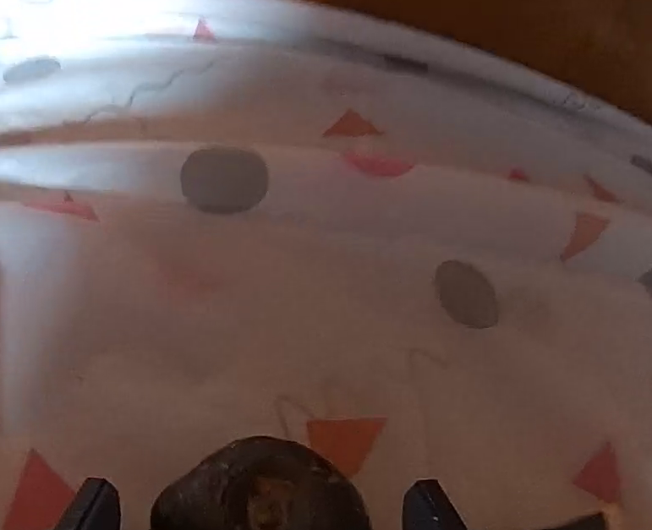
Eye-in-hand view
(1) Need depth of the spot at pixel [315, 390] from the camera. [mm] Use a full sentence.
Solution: The spot at pixel [315, 390] is at a depth of 151 mm.
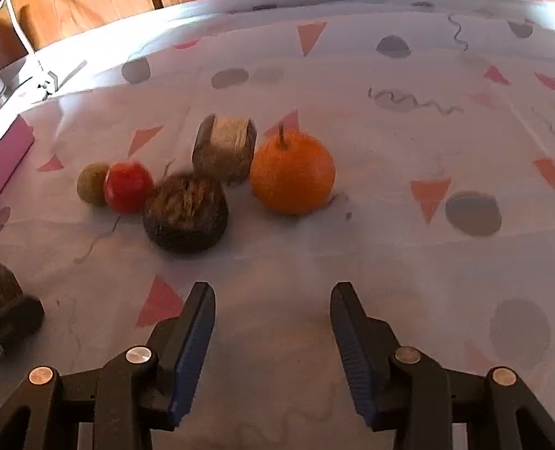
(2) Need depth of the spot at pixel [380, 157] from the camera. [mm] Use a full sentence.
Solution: The spot at pixel [380, 157] is at a depth of 176 mm.
